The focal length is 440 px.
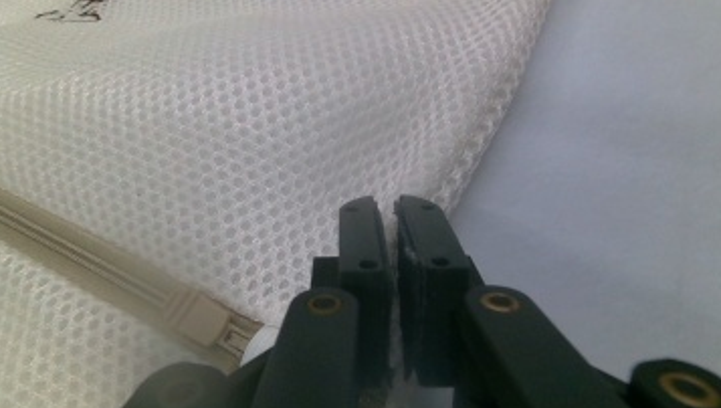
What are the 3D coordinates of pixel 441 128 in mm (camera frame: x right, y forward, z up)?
(21, 117, 20)

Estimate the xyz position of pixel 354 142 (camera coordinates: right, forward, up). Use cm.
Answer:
(-0.2, 11.7, 1.6)

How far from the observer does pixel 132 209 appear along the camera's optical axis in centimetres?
11.3

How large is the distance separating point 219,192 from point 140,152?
0.03 m

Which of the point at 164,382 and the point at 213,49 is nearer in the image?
the point at 164,382

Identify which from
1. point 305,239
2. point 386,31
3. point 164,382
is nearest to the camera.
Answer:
point 164,382

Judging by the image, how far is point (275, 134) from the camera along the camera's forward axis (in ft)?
0.39

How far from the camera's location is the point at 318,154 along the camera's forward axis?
0.375ft

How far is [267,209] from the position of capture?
0.11 m

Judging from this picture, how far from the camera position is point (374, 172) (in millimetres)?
114

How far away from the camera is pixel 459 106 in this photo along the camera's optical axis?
12.0 centimetres

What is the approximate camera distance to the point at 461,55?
132 mm

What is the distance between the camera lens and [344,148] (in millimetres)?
116

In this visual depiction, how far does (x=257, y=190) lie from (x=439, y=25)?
83 mm

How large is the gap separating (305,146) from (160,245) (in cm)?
4.4

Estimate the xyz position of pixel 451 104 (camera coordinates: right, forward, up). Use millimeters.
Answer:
(25, 121, 27)

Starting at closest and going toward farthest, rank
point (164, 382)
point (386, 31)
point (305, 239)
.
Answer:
point (164, 382)
point (305, 239)
point (386, 31)

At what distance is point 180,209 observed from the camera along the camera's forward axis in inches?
4.27

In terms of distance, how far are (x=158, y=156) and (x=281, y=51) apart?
0.05 m

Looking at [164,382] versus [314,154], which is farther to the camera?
[314,154]

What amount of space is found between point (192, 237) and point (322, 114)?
4.7 cm

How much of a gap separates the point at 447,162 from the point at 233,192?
0.05 m

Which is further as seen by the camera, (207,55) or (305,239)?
(207,55)
